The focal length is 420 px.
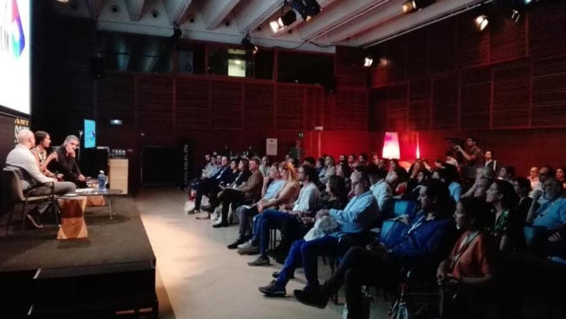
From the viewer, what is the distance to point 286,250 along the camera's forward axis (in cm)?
487

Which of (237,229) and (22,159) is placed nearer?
(22,159)

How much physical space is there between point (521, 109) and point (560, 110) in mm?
848

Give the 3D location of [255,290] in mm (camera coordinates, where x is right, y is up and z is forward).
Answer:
(-263, -1258, 4070)

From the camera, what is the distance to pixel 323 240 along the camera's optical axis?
12.7 ft

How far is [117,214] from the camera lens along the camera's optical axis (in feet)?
19.2

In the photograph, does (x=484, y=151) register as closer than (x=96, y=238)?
No

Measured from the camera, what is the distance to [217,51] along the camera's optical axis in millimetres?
12570

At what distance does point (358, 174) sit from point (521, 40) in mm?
6843

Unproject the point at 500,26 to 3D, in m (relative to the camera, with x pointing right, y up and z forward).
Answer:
(4.72, 2.89, 9.16)

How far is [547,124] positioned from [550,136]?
25 cm

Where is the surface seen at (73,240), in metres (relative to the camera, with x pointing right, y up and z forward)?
(-2.10, -0.81, 4.25)

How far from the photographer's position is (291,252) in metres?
4.01

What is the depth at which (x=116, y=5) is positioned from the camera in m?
11.1

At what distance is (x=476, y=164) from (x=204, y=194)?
5.62m

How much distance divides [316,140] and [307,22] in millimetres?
3602

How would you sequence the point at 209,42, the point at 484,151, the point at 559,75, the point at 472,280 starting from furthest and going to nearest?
1. the point at 209,42
2. the point at 484,151
3. the point at 559,75
4. the point at 472,280

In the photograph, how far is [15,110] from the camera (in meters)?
5.81

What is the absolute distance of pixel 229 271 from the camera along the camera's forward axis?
463cm

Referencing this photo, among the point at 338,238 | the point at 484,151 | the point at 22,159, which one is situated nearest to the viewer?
the point at 338,238

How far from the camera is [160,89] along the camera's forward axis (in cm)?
1192

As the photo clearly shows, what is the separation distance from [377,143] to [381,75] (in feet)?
6.93

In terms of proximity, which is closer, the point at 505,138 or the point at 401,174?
the point at 401,174
